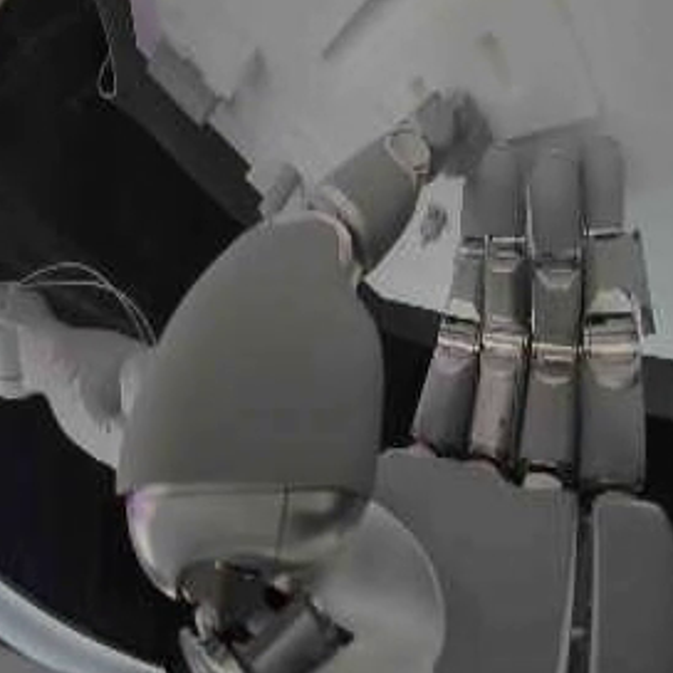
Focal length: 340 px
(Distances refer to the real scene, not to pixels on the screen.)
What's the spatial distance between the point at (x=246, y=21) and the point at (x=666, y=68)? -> ~192 mm
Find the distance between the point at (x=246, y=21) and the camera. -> ~147 mm
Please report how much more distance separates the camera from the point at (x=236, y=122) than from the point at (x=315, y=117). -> ~80 mm
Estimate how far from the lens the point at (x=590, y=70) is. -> ~68 mm
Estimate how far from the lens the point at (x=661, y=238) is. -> ~93 mm
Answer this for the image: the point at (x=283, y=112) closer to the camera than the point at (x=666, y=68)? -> nope
